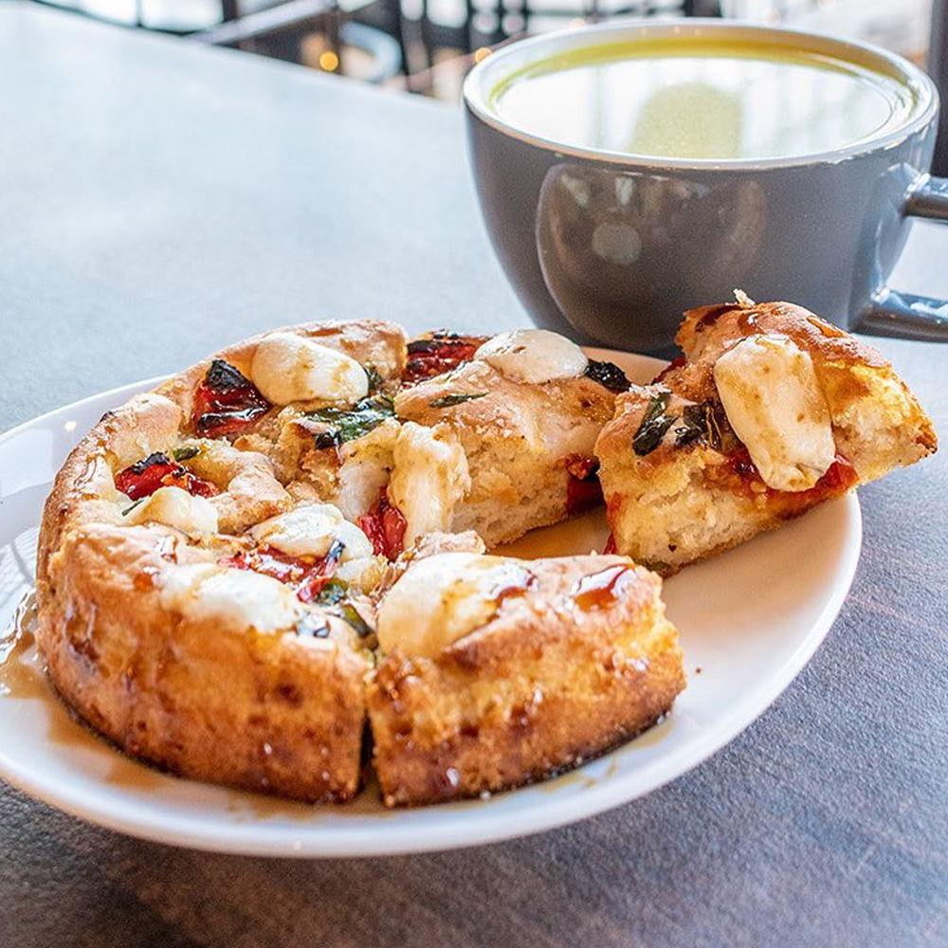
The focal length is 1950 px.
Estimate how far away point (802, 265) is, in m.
0.467
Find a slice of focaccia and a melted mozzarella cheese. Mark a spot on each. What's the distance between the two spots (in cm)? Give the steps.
Slice of focaccia: at (749, 432), depth: about 41.6 cm
Melted mozzarella cheese: at (776, 410), depth: about 41.4 cm
Difference in the image plane: about 0.7 cm
Depth difference = 41.6 - 41.4 = 0.2 cm
Straight-line distance = sqrt(difference in the image plane^2 + depth difference^2) = sqrt(0.7^2 + 0.2^2) = 0.7 cm
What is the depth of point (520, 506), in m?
0.442
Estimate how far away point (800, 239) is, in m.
0.461
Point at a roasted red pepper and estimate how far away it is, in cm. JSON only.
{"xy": [786, 498], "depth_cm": 41.4}
